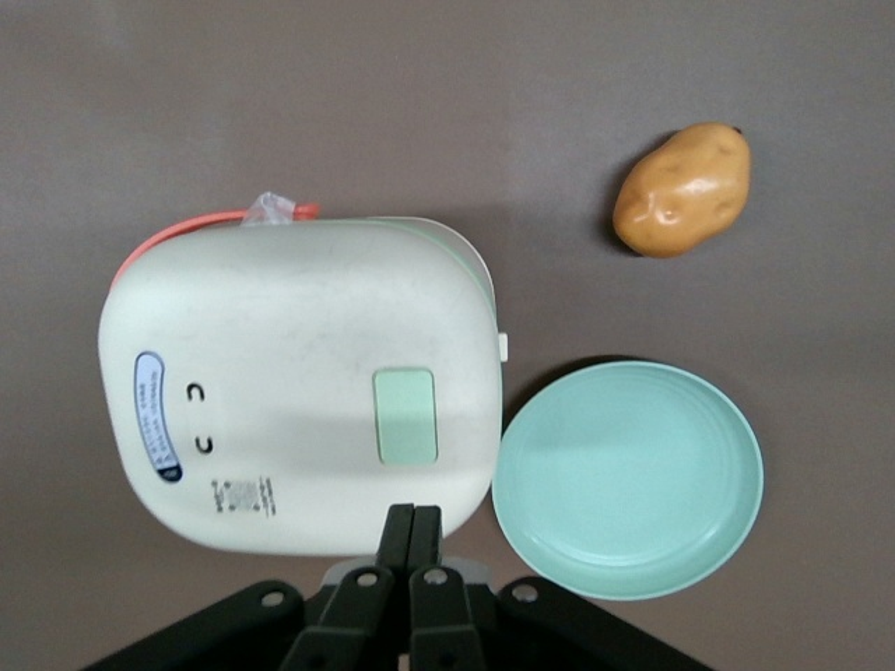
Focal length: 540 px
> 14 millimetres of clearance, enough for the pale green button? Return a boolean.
false
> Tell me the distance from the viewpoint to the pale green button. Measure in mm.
229 millimetres
